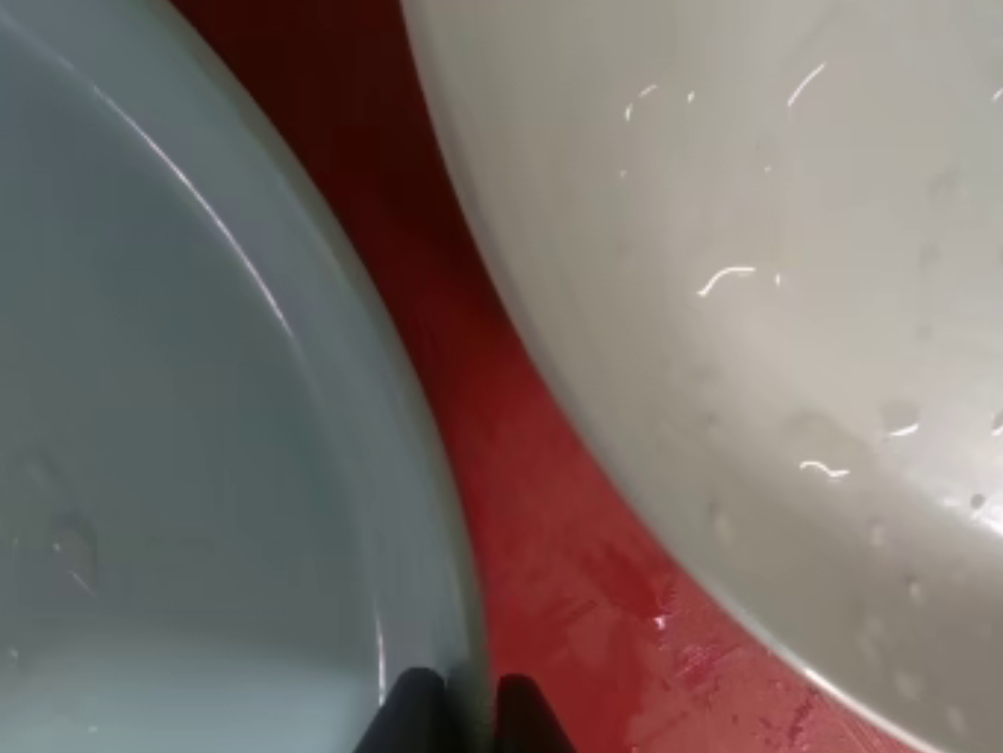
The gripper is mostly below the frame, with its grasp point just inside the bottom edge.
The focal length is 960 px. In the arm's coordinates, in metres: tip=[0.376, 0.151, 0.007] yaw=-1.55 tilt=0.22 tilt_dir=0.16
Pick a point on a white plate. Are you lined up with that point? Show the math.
White plate: at (927, 122)
Spot straight below the gripper: (467, 662)
Error right in the image ≈ 0.042 m
Error up in the image ≈ 0.058 m
Image right, in the arm's axes = (cos(yaw), sin(yaw)) = (cos(-1.55), sin(-1.55)) = (0.021, -1.000)
Image up, in the arm's axes = (-sin(yaw), cos(yaw)) = (1.000, 0.021)
Move = error right × image right + error up × image up = 0.042 × (0.021, -1.000) + 0.058 × (1.000, 0.021) = (0.059, -0.041) m
New position = tip + move = (0.376, 0.151) + (0.059, -0.041) = (0.435, 0.110) m
Length of the move = √(0.059² + (-0.041)²) = 0.072 m
Lined up (within 0.02 m)? 0.072 ≥ 0.02, so no
